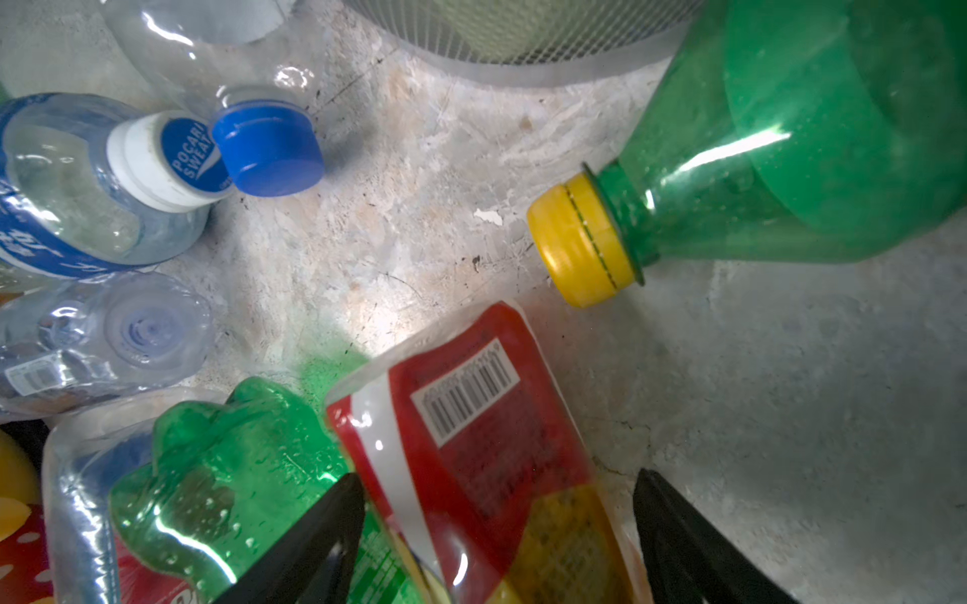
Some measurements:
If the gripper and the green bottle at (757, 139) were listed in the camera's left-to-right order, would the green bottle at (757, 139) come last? yes
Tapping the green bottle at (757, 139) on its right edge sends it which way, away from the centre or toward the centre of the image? toward the centre
